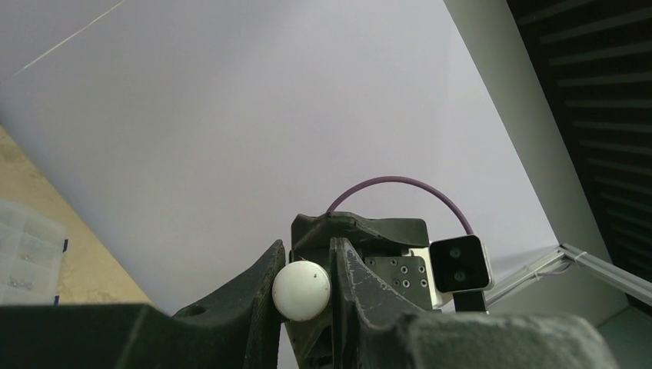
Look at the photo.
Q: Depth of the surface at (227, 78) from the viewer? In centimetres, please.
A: About 72.2 cm
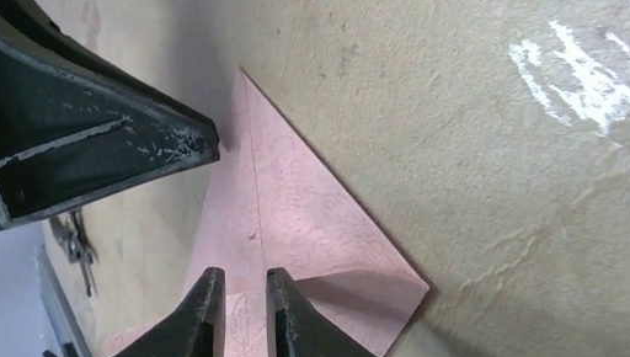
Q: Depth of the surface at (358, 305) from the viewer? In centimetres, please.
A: About 15.8 cm
